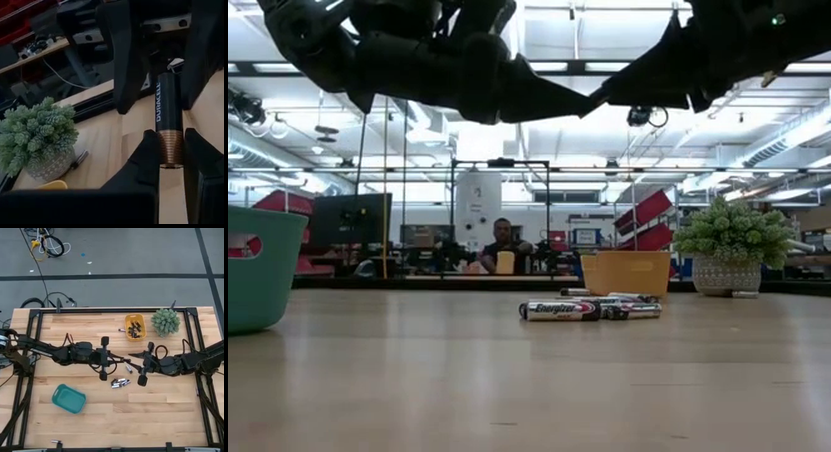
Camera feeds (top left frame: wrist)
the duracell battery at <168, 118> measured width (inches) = 0.5
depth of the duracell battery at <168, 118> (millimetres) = 105
